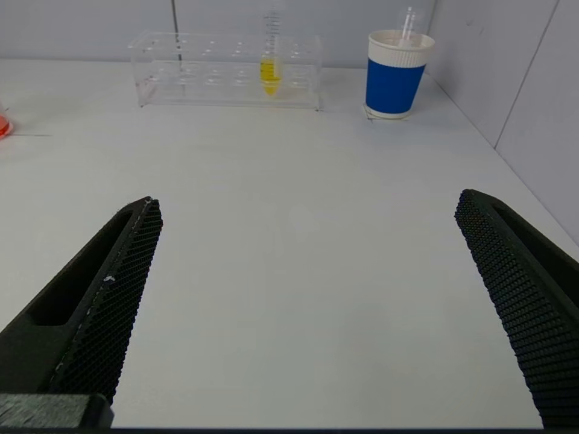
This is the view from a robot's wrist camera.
What is the depth value of the spot at pixel x=277, y=222, in cm? Leave out the unit. 33.3
Quick one: the spot at pixel x=354, y=59 or the spot at pixel x=459, y=120, which is farther out from the camera? spot at pixel x=354, y=59
Let me know the depth of the spot at pixel x=324, y=323. (Unit: cm) Leave out the unit. 25.4
